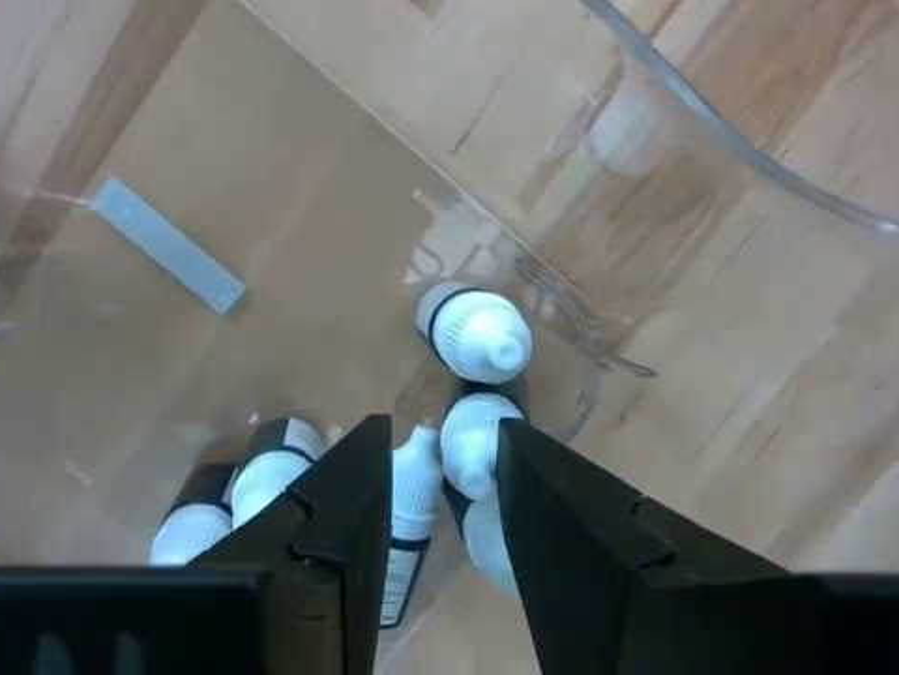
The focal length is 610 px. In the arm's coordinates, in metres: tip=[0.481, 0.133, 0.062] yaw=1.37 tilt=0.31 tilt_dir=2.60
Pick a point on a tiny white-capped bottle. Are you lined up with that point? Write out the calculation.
Tiny white-capped bottle: at (472, 327)
Going straight down, the gripper lands at: (418, 403)
Gap right in the picture ≈ 0.004 m
Gap up in the picture ≈ 0.022 m
Picture right, in the arm's axes = (cos(yaw), sin(yaw)) = (cos(1.37), sin(1.37)) = (0.199, 0.980)
Picture up, in the arm's axes = (-sin(yaw), cos(yaw)) = (-0.980, 0.199)
Move = gap right · picture right + gap up · picture up = 0.004 · (0.199, 0.980) + 0.022 · (-0.980, 0.199) = (-0.021, 0.008) m
Goal = tip + move = (0.481, 0.133) + (-0.021, 0.008) = (0.460, 0.141) m
Distance to move = √((-0.021)² + 0.008²) = 0.022 m
Lined up (within 0.02 m)? 0.022 ≥ 0.02, so no
